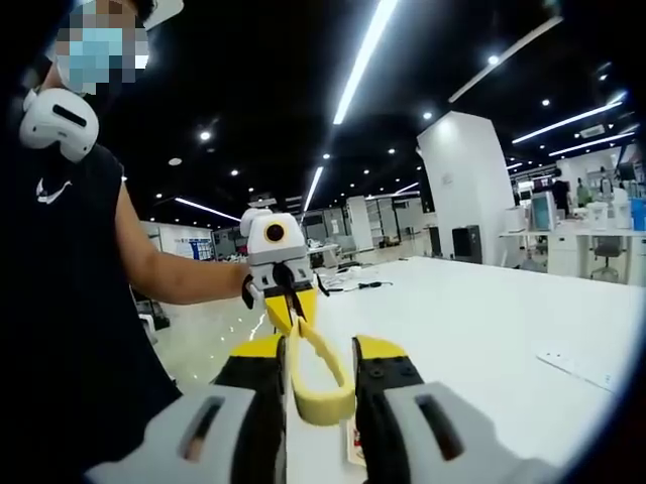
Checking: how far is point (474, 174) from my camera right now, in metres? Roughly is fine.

Estimated at 2.17 metres.

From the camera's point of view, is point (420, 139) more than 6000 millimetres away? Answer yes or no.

no

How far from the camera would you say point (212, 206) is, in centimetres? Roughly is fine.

About 477 centimetres from the camera.

